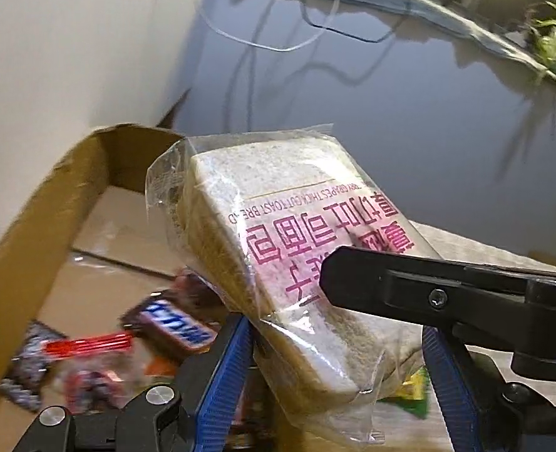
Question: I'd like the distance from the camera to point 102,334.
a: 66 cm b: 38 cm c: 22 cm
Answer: c

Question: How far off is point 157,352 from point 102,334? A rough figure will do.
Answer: 4 cm

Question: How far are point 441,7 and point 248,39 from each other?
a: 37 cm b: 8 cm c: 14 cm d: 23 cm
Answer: a

